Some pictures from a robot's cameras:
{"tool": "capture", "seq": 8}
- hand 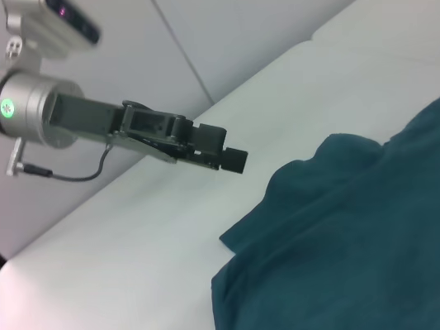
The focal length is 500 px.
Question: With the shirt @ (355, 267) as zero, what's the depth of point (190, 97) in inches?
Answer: 15.4

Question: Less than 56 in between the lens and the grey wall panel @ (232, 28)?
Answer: Yes

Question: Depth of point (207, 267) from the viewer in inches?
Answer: 19.8

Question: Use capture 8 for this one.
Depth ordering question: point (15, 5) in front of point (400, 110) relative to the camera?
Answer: Yes

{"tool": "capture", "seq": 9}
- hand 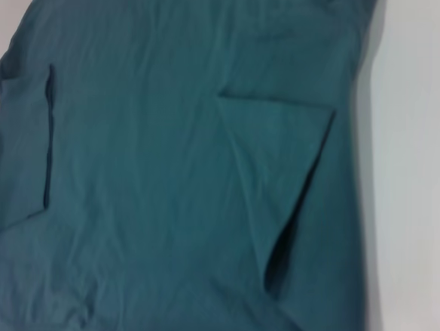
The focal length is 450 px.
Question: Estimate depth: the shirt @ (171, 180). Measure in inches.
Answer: 14.5

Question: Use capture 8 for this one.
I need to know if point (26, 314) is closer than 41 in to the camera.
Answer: Yes

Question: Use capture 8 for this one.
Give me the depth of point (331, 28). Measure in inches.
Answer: 30.7

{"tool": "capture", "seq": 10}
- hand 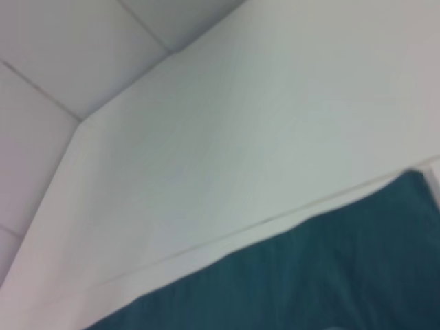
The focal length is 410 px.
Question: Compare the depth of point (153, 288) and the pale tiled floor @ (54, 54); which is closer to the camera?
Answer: point (153, 288)

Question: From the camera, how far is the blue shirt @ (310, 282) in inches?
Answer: 14.4

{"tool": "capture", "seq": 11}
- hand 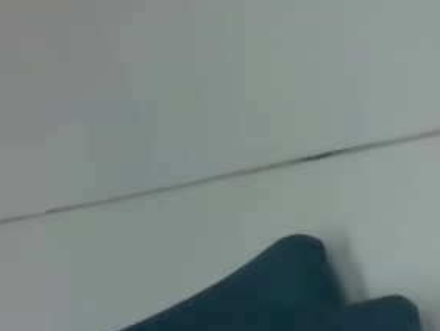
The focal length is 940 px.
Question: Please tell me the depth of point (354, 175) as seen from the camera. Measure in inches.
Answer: 12.2

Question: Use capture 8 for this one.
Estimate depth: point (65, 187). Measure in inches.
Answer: 29.8

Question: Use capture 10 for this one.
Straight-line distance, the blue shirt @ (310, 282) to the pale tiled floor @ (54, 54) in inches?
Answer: 35.7

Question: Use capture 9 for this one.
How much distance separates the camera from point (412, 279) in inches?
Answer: 9.6

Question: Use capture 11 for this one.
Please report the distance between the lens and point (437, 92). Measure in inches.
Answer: 12.4

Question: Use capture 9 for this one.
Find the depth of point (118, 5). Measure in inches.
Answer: 19.9

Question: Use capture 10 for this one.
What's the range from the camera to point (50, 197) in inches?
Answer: 39.7

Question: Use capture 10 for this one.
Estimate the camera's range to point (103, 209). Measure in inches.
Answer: 29.8

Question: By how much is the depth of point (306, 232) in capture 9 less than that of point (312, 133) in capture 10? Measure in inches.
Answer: 7.9

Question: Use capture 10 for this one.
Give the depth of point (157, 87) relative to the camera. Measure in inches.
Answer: 37.2

